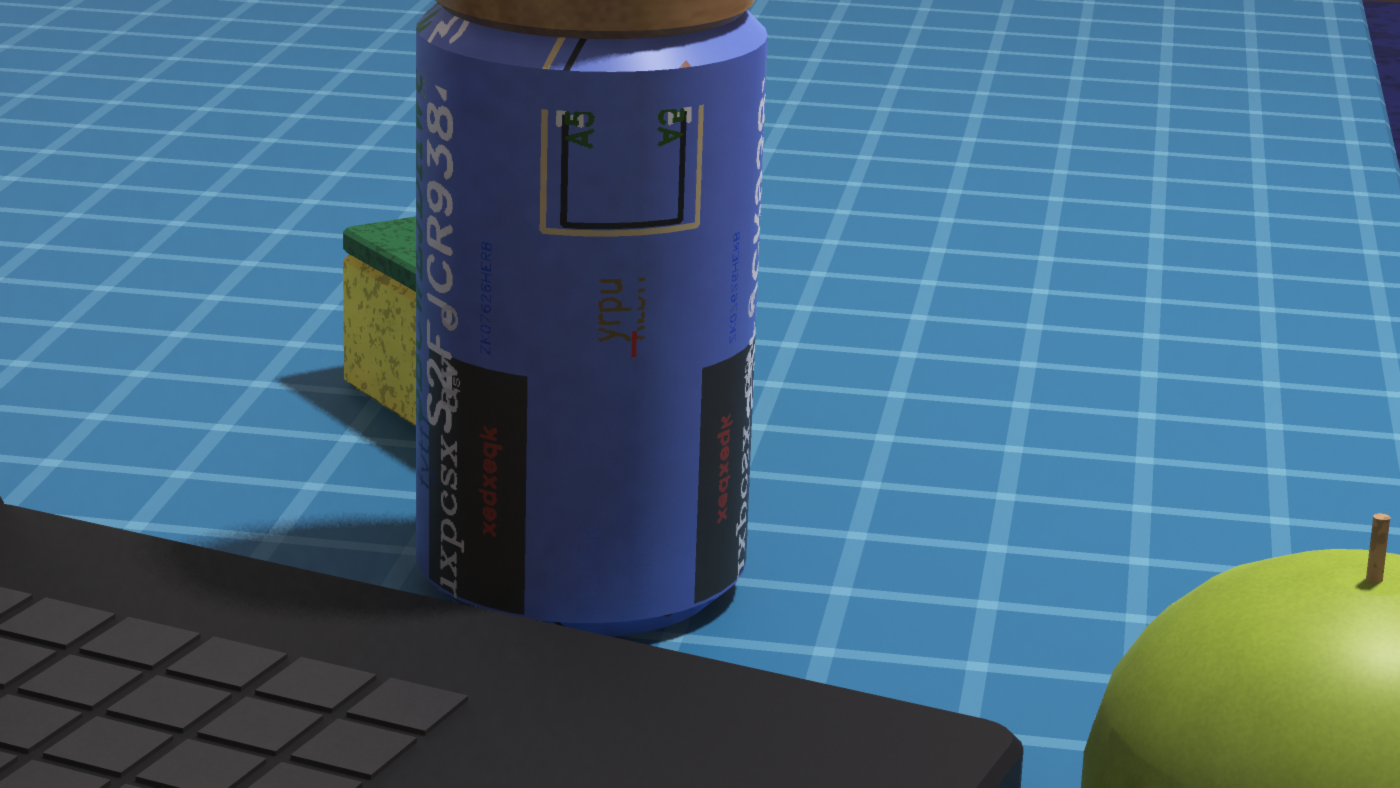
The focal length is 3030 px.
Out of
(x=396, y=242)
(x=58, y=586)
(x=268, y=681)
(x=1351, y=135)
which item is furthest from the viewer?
(x=1351, y=135)

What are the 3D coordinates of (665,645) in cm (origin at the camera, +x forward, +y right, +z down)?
(60.2, -0.7, 5.0)

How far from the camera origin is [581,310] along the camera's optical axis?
574 millimetres

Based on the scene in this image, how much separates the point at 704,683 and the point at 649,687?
10 mm

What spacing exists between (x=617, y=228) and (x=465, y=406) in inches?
1.95

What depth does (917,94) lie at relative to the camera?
3.353 feet

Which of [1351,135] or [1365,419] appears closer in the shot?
[1365,419]

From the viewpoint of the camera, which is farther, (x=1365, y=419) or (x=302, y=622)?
(x=1365, y=419)

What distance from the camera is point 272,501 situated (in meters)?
0.67

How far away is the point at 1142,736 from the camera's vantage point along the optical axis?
448 millimetres

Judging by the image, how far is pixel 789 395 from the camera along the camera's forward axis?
0.74 metres

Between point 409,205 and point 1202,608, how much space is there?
1.512 ft

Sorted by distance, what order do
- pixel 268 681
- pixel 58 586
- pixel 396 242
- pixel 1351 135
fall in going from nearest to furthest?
pixel 268 681 < pixel 58 586 < pixel 396 242 < pixel 1351 135

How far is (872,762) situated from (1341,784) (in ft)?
0.39

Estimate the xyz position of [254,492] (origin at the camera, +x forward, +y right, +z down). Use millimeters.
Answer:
(670, -99, 22)

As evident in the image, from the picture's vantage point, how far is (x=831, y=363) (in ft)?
2.50

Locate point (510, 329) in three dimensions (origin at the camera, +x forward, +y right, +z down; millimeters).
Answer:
(578, -36, -12)

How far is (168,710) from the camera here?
53.9cm

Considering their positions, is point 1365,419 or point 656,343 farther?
point 1365,419

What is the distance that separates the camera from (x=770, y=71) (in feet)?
3.43

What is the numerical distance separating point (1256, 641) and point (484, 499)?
194 mm

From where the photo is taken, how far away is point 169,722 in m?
0.53

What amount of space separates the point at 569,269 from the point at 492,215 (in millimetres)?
18
